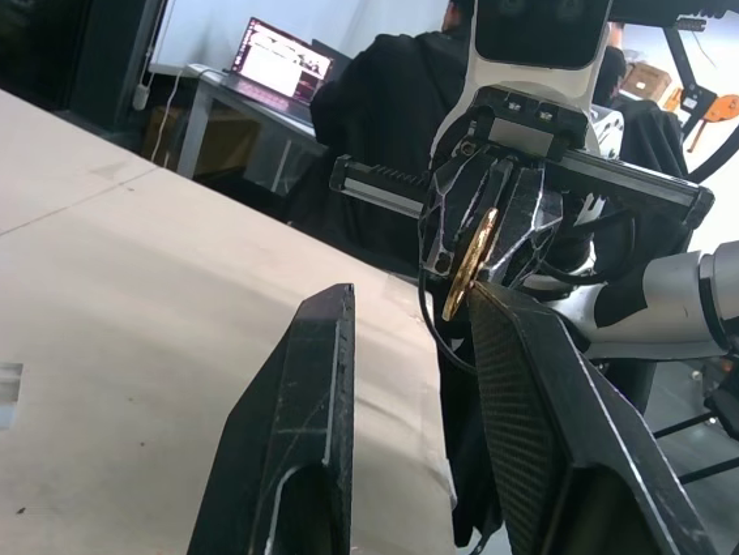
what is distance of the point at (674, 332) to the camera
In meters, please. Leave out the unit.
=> 0.328
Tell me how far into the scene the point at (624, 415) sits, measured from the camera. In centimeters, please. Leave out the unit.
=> 6.4
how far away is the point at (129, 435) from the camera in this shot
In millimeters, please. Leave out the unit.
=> 279
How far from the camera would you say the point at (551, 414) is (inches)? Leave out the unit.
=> 2.4
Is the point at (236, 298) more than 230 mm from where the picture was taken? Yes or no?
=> yes
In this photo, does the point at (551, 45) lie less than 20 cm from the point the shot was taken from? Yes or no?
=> yes
